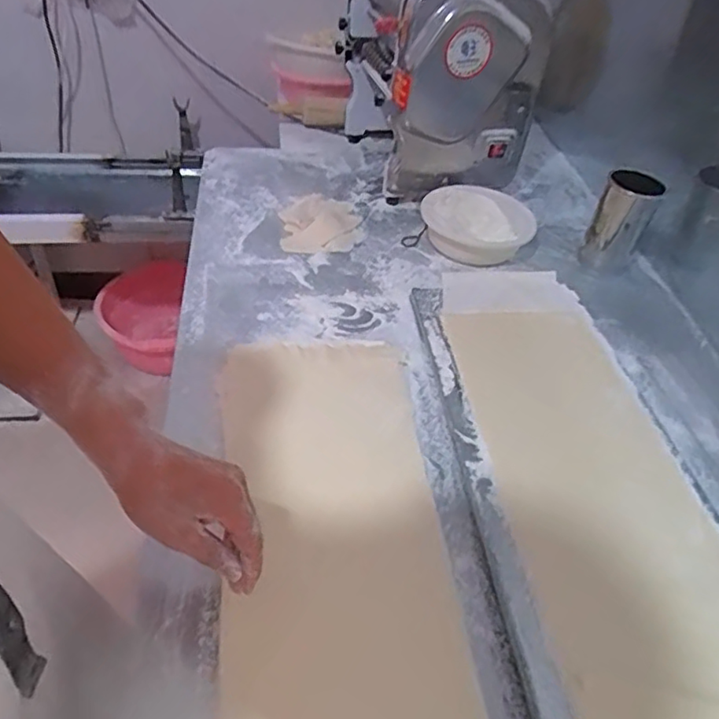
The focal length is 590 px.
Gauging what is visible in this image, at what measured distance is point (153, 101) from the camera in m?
1.552

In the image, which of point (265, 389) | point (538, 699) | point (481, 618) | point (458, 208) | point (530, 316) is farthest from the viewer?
point (458, 208)

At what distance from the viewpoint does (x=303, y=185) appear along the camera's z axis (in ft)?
3.801

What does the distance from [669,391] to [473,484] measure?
0.362m

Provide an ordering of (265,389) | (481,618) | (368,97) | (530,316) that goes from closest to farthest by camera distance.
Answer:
(481,618)
(265,389)
(530,316)
(368,97)

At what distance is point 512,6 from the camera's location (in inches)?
33.01

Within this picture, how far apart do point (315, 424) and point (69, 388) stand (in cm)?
32.4

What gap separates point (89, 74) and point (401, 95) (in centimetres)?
100.7

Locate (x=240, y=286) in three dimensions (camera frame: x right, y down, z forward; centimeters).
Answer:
(-18.3, -11.2, 91.3)

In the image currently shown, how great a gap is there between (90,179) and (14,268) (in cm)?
142.5

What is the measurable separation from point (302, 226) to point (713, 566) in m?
0.762

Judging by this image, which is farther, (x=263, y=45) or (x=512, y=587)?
(x=263, y=45)

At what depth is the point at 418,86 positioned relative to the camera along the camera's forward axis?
102.0 cm

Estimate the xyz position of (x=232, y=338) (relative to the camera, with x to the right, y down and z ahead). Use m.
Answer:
(-0.177, -0.029, 0.825)

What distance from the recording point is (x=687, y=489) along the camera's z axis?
2.152 feet

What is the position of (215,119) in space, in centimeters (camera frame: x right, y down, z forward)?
(-37.3, -62.1, 153.2)

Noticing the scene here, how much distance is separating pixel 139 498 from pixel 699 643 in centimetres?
50.0

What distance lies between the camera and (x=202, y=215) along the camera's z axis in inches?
41.19

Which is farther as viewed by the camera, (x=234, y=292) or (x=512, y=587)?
(x=234, y=292)

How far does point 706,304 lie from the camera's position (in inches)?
38.83

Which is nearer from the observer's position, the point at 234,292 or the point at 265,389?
the point at 265,389

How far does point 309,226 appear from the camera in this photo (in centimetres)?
101.9

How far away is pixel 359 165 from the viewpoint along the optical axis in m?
1.204
